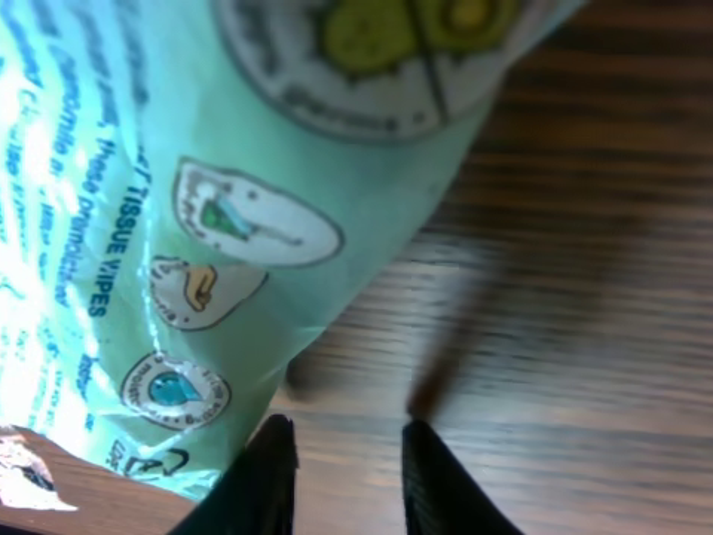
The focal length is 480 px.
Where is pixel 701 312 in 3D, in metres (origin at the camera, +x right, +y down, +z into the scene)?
(0.045, 0.006, 0.062)

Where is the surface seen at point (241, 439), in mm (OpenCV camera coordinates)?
(-18, 27, 77)

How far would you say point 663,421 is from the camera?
7.9cm

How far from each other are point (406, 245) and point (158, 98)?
0.035m

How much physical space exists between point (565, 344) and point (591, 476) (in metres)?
0.043

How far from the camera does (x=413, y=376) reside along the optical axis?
87mm

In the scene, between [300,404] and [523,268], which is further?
[300,404]

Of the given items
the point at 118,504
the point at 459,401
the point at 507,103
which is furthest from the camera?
the point at 118,504

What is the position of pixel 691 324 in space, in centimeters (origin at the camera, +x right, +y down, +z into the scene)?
(4.5, 0.8, 6.4)

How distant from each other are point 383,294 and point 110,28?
0.048 metres

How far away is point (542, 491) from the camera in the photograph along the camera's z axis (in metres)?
0.105

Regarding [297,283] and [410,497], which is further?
[410,497]

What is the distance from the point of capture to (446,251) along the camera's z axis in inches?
2.56

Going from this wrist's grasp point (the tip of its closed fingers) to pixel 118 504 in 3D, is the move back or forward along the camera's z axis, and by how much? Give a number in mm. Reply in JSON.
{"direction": "forward", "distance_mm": 86}

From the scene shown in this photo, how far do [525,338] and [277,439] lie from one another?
0.143 feet

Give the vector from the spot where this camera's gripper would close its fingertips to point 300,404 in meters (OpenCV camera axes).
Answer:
(-0.012, -0.005, 0.008)

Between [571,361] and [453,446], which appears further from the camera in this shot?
[453,446]

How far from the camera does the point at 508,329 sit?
7.2 centimetres

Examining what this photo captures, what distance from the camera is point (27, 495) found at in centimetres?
13.7

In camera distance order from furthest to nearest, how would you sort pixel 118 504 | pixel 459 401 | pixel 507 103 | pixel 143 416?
1. pixel 118 504
2. pixel 459 401
3. pixel 143 416
4. pixel 507 103

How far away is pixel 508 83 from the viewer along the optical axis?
4.6 centimetres

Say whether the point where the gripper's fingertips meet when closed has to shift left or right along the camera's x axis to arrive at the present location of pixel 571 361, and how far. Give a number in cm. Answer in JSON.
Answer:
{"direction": "right", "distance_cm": 3.3}

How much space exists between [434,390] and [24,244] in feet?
0.219

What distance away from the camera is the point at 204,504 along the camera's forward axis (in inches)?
2.41

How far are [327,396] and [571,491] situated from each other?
5.6 cm

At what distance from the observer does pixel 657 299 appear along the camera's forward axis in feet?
0.204

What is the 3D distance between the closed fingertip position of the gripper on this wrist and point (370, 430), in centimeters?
0.9
